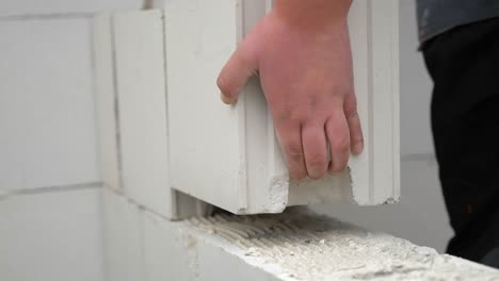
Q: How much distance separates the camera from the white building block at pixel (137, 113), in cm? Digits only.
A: 164.5
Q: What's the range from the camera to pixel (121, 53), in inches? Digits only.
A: 66.4
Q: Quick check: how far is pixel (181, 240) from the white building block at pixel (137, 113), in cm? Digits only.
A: 22.5
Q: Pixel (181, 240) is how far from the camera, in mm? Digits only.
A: 1491
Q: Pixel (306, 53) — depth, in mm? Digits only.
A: 1319
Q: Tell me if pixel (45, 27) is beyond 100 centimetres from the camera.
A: yes
